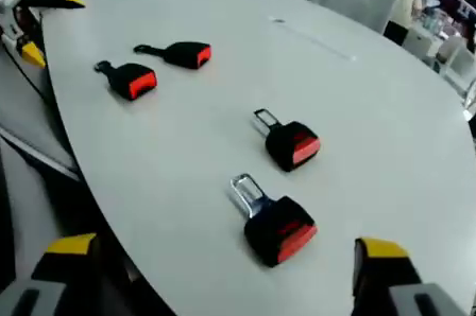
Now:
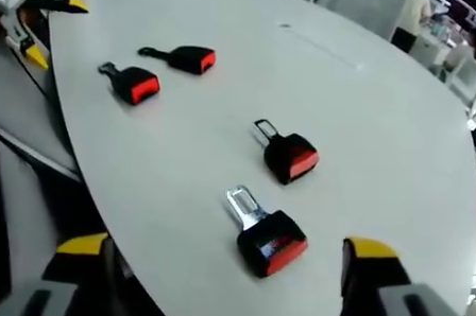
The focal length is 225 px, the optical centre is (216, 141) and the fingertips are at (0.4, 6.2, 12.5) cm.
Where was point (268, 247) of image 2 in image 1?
[277, 234]
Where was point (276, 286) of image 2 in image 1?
[286, 275]
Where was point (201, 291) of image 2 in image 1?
[210, 283]
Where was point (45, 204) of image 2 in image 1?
[45, 204]
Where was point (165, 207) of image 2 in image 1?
[168, 200]
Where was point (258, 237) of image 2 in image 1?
[266, 224]
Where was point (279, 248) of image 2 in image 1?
[288, 234]
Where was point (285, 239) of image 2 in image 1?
[293, 224]
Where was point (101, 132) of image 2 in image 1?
[99, 128]
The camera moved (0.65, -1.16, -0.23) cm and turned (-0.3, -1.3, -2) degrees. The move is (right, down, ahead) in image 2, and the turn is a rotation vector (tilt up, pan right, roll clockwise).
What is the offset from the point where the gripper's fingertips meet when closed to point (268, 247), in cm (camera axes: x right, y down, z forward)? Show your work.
Same point in image 1: (277, 234)
Lens distortion: too large to triangulate
Depth ≈ 16.3 cm
Right of the camera ≈ 4.2 cm
Down from the camera ≈ 8.5 cm
From the fingertips = (right, down, depth) − fingertips = (4.2, 8.5, 16.3) − (0.4, 6.2, 12.5) = (3.8, 2.3, 3.8) cm
Between the fingers? no
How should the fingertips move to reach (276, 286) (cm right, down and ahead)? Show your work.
Same point in image 1: (286, 275)
Lens distortion: too large to triangulate
Depth ≈ 16.2 cm
Right of the camera ≈ 5.3 cm
Down from the camera ≈ 12.8 cm
From the fingertips = (right, down, depth) − fingertips = (5.3, 12.8, 16.2) − (0.4, 6.2, 12.5) = (4.9, 6.6, 3.7) cm
Between the fingers? no
